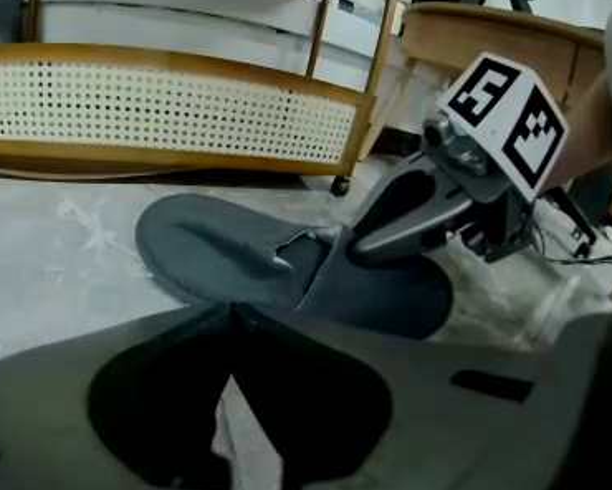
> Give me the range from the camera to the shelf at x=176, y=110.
The depth is 24.9 centimetres.
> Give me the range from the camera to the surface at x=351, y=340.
The depth is 8.2 centimetres.
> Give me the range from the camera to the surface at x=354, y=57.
The depth is 59.4 centimetres.
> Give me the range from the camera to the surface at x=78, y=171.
The depth is 24.4 centimetres.
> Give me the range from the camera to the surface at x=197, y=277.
The depth is 20.2 centimetres.
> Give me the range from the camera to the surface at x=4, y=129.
The depth is 13.9 centimetres.
